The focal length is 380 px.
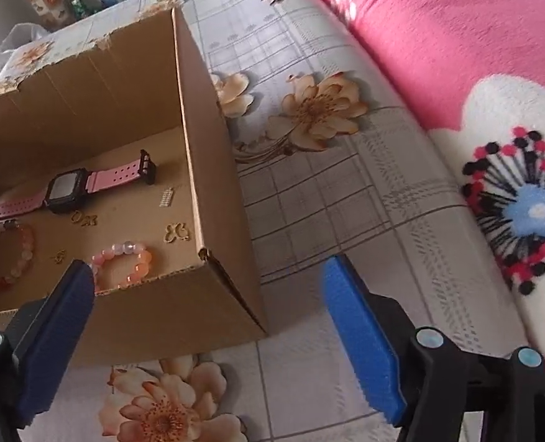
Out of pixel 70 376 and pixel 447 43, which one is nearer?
pixel 70 376

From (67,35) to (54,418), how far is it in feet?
2.155

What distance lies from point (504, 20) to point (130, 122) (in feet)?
1.240

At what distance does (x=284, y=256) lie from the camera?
0.248 metres

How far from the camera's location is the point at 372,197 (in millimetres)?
240

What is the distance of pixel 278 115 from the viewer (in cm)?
31.5

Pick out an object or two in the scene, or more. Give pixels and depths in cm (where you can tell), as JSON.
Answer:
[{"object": "open cardboard box", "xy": [217, 155]}, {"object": "pink watch", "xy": [68, 189], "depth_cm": 30.7}, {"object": "small pink bead bracelet", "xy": [123, 264]}, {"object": "long bead bracelet", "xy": [5, 257]}]

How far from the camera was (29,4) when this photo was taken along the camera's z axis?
163.5cm

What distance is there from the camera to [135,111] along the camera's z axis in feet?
1.036

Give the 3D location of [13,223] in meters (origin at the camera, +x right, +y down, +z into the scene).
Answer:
(-0.253, 0.010, 0.315)

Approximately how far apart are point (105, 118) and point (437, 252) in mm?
291

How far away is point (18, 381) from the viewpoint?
2.33 inches

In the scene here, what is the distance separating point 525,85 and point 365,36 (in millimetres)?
182

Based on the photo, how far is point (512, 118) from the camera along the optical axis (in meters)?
0.225

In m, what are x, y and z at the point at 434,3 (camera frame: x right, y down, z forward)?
(0.173, -0.206, 0.313)

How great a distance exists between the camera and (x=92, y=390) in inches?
8.82

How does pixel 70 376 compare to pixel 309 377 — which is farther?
pixel 70 376
